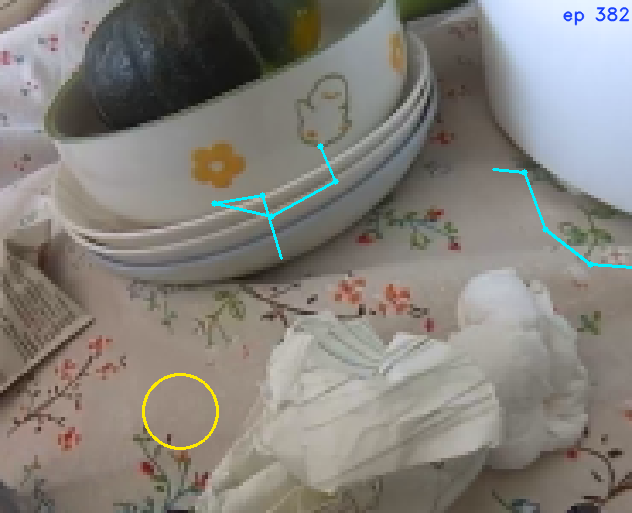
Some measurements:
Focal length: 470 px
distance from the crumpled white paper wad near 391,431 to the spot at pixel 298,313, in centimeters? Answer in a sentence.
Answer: In the real scene, the crumpled white paper wad near 391,431 and the spot at pixel 298,313 are separated by 10.1 centimeters, point to point.
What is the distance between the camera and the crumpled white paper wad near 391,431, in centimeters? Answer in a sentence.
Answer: The crumpled white paper wad near 391,431 appears at a camera distance of 9.0 centimeters.
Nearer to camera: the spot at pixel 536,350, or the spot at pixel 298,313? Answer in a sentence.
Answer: The nearer to the camera, of the spot at pixel 536,350 and the spot at pixel 298,313, is the spot at pixel 536,350.
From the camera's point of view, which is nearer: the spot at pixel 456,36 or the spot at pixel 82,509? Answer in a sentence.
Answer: In this photo, of the spot at pixel 456,36 and the spot at pixel 82,509, the one closer to the camera is the spot at pixel 82,509.
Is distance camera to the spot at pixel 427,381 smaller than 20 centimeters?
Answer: Yes
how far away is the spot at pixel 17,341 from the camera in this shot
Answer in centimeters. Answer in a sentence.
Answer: The distance between the lens and the spot at pixel 17,341 is 21.5 centimeters.
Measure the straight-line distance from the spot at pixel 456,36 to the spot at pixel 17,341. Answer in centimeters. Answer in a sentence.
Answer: Taking depth into account, the spot at pixel 456,36 and the spot at pixel 17,341 are 28.1 centimeters apart.
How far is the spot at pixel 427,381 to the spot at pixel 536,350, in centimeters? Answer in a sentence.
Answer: The distance separating the spot at pixel 427,381 and the spot at pixel 536,350 is roughly 4.5 centimeters.
